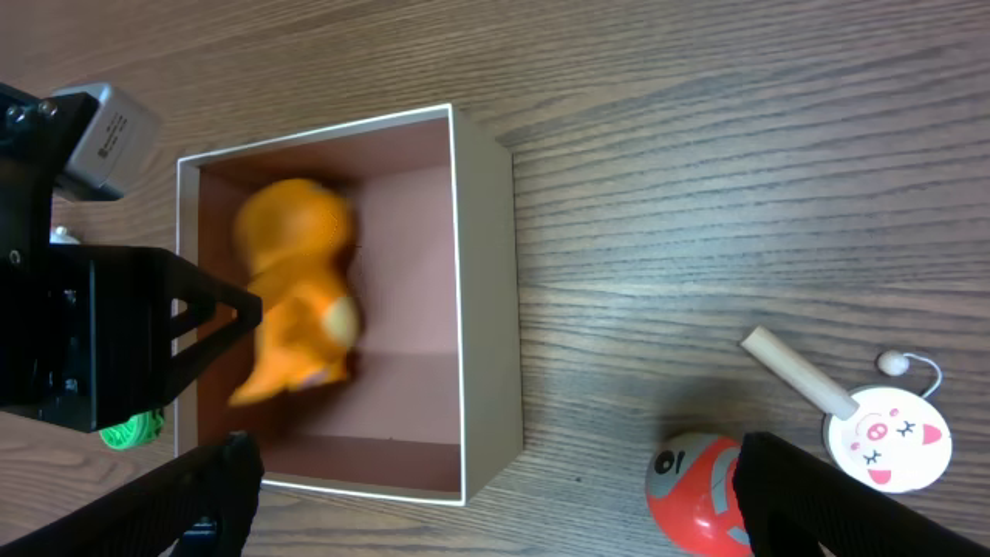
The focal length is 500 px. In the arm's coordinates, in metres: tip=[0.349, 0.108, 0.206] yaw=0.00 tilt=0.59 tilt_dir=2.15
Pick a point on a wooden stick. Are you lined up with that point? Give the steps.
Wooden stick: at (768, 348)
Going straight down, the gripper lands at: (616, 354)
Gap right in the picture ≈ 0.078 m
Gap up in the picture ≈ 0.008 m
Picture right, in the arm's axes = (cos(yaw), sin(yaw)) = (cos(0.00), sin(0.00)) = (1.000, 0.000)
Picture up, in the arm's axes = (-sin(yaw), cos(yaw)) = (0.000, 1.000)
Move = gap right · picture right + gap up · picture up = 0.078 · (1.000, 0.000) + 0.008 · (0.000, 1.000) = (0.078, 0.008) m
New position = tip + move = (0.349, 0.108) + (0.078, 0.008) = (0.427, 0.116) m
Length of the move = √(0.078² + 0.008²) = 0.078 m
Lined up (within 0.02 m)? 0.078 ≥ 0.02, so no
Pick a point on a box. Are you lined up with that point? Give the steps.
Box: at (407, 433)
Going straight down, the gripper lands at: (616, 354)
Gap right in the picture ≈ -0.139 m
Gap up in the picture ≈ -0.060 m
Picture right, in the arm's axes = (cos(yaw), sin(yaw)) = (cos(0.00), sin(0.00)) = (1.000, 0.000)
Picture up, in the arm's axes = (-sin(yaw), cos(yaw)) = (0.000, 1.000)
Move = gap right · picture right + gap up · picture up = -0.139 · (1.000, 0.000) + (-0.060) · (0.000, 1.000) = (-0.139, -0.060) m
New position = tip + move = (0.349, 0.108) + (-0.139, -0.060) = (0.210, 0.048) m
Length of the move = √((-0.139)² + (-0.060)²) = 0.151 m
Lined up (within 0.02 m)? 0.151 ≥ 0.02, so no
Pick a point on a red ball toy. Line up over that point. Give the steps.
Red ball toy: at (692, 466)
Going straight down, the gripper lands at: (616, 354)
Gap right in the picture ≈ 0.040 m
Gap up in the picture ≈ -0.045 m
Picture right, in the arm's axes = (cos(yaw), sin(yaw)) = (cos(0.00), sin(0.00)) = (1.000, 0.000)
Picture up, in the arm's axes = (-sin(yaw), cos(yaw)) = (0.000, 1.000)
Move = gap right · picture right + gap up · picture up = 0.040 · (1.000, 0.000) + (-0.045) · (0.000, 1.000) = (0.040, -0.045) m
New position = tip + move = (0.349, 0.108) + (0.040, -0.045) = (0.389, 0.063) m
Length of the move = √(0.040² + (-0.045)²) = 0.060 m
Already lined up (within 0.02 m)? 0.060 ≥ 0.02, so no
